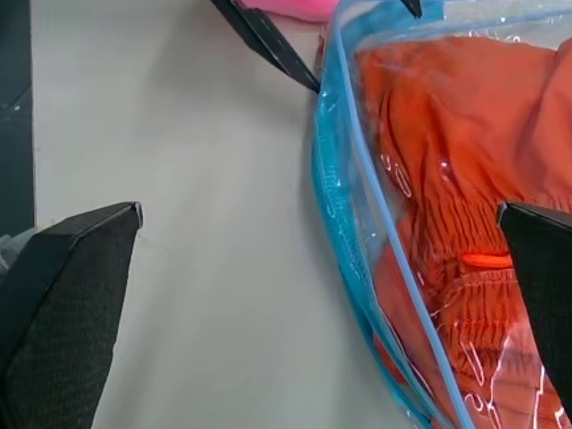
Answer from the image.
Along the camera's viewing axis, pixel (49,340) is 6.4 cm out.
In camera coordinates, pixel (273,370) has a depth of 20.9 cm.
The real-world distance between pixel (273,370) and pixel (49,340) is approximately 15.4 cm.
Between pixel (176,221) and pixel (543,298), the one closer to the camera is pixel (543,298).
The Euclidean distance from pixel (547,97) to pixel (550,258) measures 18.2 cm.
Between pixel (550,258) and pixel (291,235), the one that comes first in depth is pixel (550,258).
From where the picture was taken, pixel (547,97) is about 23.8 cm away.
